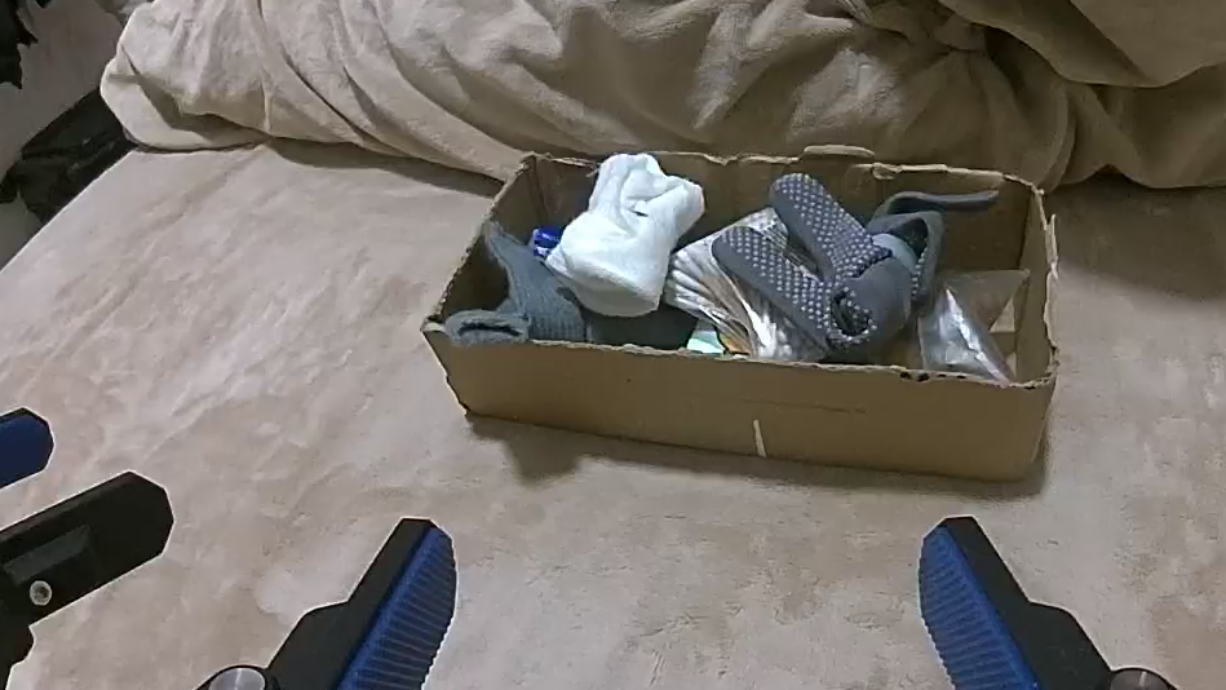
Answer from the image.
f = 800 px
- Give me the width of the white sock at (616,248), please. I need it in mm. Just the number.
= 40
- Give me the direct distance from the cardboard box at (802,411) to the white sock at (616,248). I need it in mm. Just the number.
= 97
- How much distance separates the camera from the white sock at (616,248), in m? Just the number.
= 0.315
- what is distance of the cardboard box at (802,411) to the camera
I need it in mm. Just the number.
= 295
